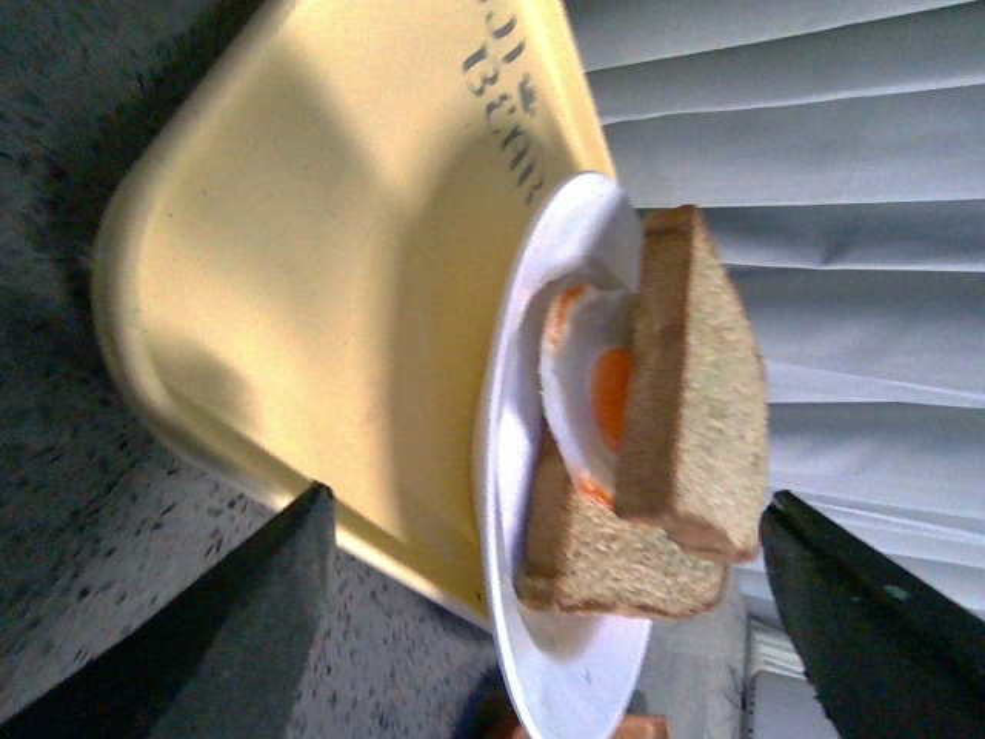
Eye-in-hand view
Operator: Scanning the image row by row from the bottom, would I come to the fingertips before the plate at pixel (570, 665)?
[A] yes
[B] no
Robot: B
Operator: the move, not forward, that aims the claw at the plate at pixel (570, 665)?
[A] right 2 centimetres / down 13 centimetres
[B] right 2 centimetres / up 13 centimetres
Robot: A
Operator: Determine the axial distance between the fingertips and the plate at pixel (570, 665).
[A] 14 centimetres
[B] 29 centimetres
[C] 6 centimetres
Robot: C
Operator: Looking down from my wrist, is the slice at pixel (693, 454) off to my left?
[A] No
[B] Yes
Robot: A
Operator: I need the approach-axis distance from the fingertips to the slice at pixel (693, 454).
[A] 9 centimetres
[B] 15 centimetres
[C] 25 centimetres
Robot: A
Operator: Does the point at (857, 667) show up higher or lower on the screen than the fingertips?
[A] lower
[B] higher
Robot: A
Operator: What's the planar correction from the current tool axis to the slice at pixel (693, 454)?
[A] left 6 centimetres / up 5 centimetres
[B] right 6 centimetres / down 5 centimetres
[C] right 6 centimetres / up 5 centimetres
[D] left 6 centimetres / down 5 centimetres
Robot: B
